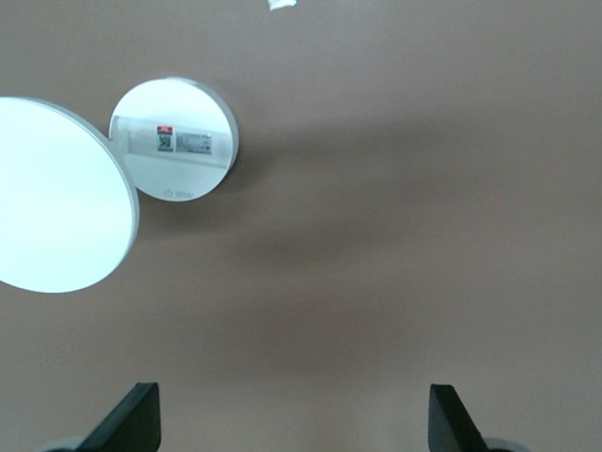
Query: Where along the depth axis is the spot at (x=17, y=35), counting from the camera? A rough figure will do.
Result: 445 millimetres
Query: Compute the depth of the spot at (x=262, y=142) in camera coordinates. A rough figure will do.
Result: 475 millimetres
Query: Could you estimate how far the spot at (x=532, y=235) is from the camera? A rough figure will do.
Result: 504 millimetres
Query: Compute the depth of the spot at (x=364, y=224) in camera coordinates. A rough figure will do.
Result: 504 millimetres
